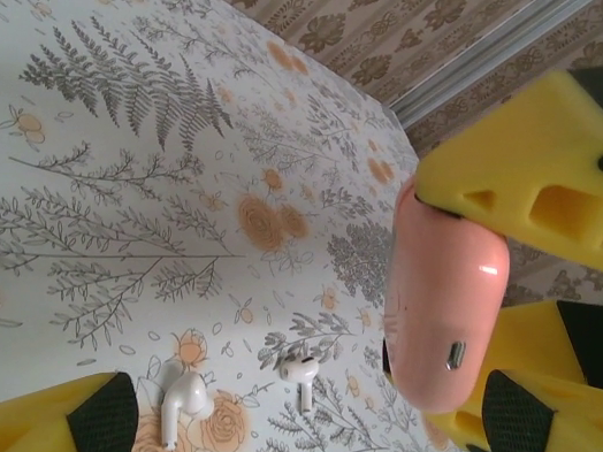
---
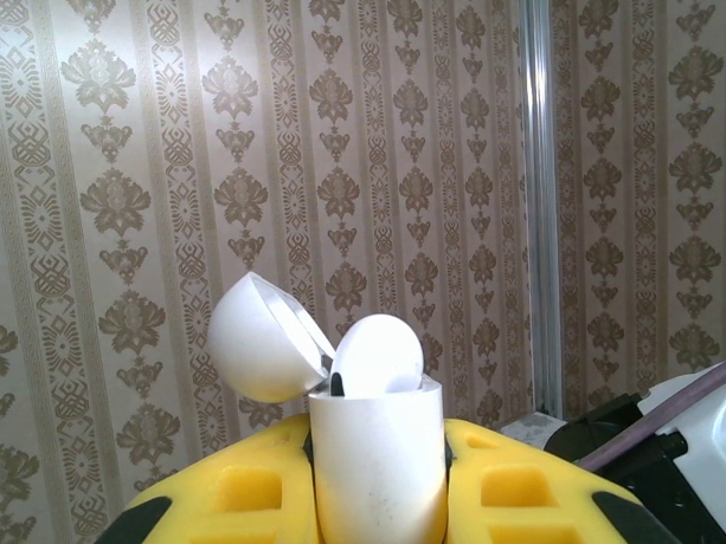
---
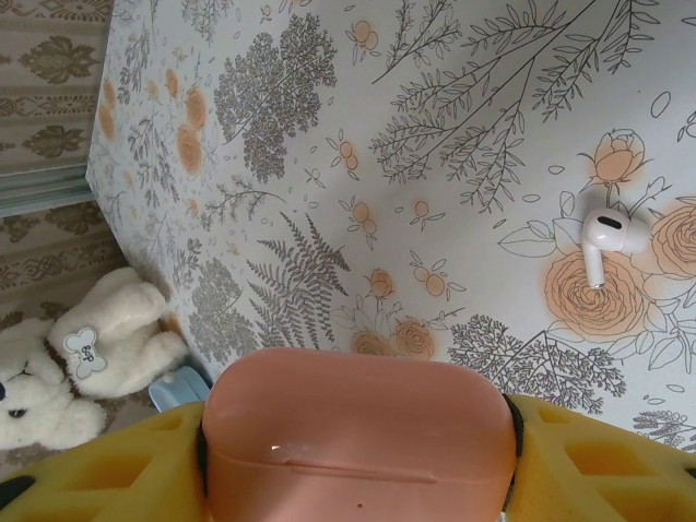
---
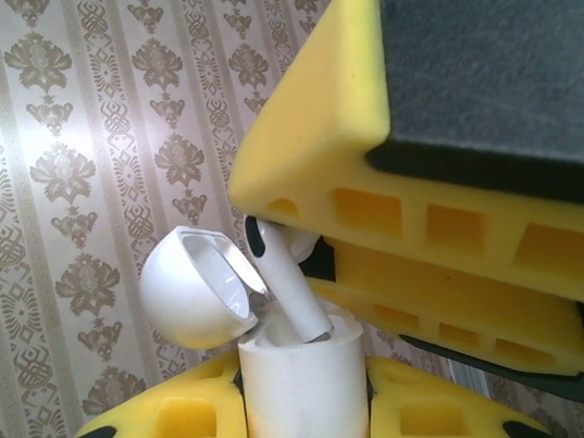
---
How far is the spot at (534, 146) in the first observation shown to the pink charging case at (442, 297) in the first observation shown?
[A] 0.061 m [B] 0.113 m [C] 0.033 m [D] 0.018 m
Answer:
C
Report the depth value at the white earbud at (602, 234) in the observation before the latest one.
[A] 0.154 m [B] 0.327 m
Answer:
A
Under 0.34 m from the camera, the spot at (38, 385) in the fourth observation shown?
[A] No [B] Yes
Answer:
A
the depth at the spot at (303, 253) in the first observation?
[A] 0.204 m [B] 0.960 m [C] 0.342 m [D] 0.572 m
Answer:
C
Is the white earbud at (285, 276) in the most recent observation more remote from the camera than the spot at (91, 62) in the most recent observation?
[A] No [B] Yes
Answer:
A
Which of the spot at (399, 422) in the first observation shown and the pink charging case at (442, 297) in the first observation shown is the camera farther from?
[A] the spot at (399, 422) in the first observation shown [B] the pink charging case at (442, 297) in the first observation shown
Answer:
A
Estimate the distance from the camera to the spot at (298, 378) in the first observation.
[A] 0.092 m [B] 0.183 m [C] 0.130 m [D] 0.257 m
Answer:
D
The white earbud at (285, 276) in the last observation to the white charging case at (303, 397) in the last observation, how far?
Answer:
0.019 m.
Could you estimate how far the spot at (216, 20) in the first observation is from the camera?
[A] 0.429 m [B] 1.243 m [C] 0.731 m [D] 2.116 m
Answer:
A
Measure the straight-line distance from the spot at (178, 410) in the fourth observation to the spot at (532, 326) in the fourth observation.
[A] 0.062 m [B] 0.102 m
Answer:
A
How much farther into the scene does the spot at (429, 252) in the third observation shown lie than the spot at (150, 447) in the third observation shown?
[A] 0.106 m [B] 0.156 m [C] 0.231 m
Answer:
B
